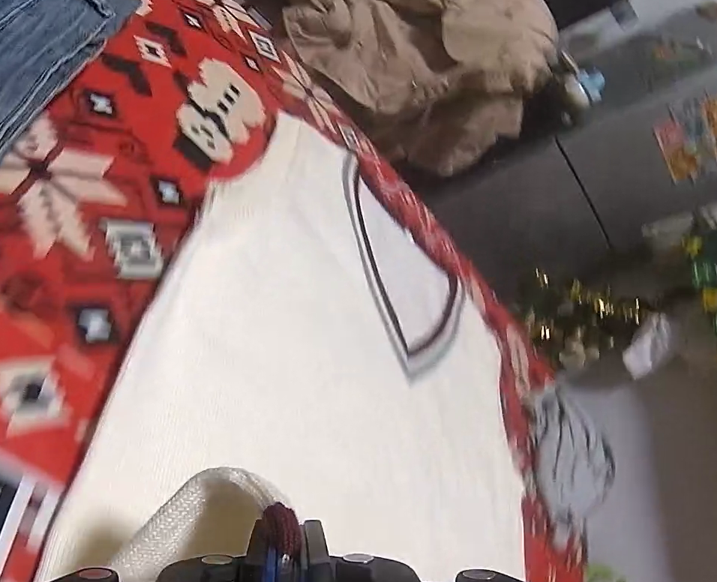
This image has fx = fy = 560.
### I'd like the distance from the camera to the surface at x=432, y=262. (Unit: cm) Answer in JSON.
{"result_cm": 59.1}

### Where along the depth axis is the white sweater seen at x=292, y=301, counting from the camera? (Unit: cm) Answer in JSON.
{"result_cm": 34.7}

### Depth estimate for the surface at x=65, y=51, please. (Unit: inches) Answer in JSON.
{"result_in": 9.5}

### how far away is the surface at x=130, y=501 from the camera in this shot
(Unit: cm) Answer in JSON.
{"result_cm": 19.5}

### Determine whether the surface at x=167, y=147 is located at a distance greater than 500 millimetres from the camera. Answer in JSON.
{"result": false}

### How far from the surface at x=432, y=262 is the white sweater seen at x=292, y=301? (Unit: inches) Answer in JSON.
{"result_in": 10.8}

